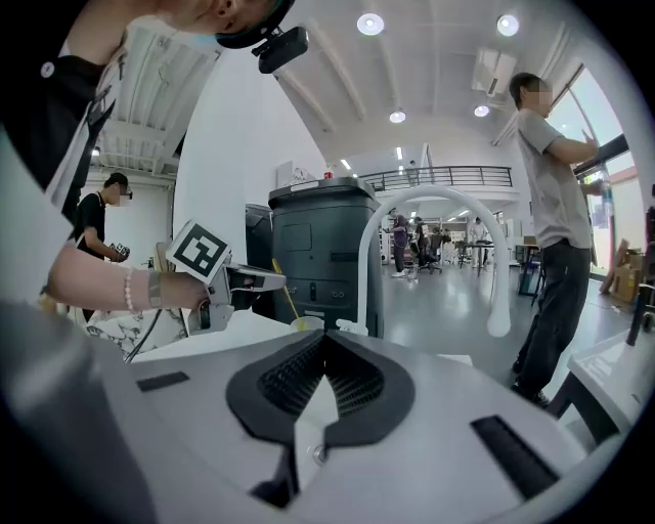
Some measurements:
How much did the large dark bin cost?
Can't tell from the photo.

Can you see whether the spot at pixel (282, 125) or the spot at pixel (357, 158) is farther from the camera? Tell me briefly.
The spot at pixel (357, 158) is more distant.

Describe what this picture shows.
A fisheye view of a bright, high-ceilinged workspace shows a person's arm with a handheld device bearing a black-and-white marker, a large dark bin, a white curved tube, and several people standing or working around the room.

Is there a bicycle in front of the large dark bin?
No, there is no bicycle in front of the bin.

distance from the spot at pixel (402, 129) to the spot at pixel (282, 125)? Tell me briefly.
Somewhere around 14.6 ft.

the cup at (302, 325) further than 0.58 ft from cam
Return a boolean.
True

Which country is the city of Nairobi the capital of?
Kenya

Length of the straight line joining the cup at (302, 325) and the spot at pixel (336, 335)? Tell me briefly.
Roughly 0.9 ft.

